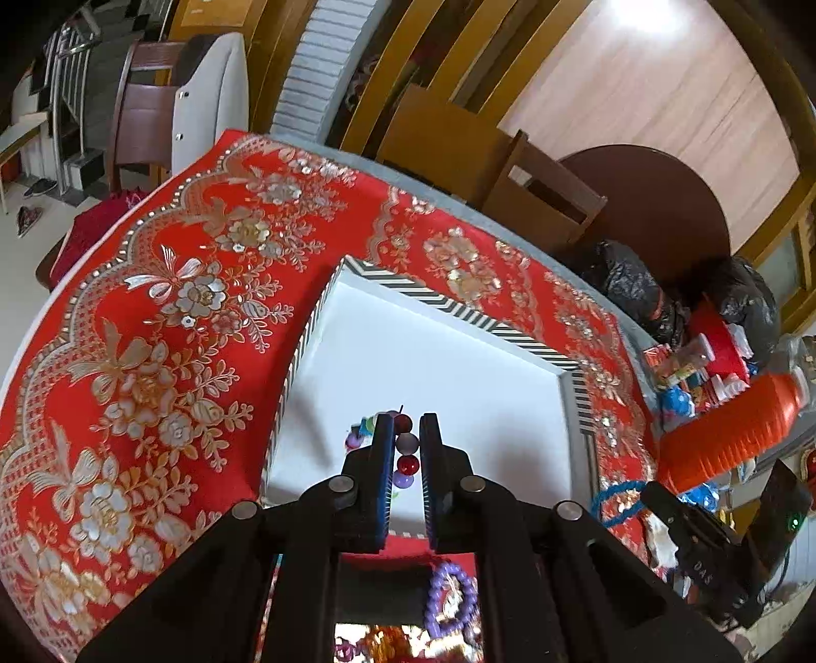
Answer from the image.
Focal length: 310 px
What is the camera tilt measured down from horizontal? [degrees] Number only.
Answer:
46
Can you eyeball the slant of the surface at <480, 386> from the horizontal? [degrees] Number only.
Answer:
2
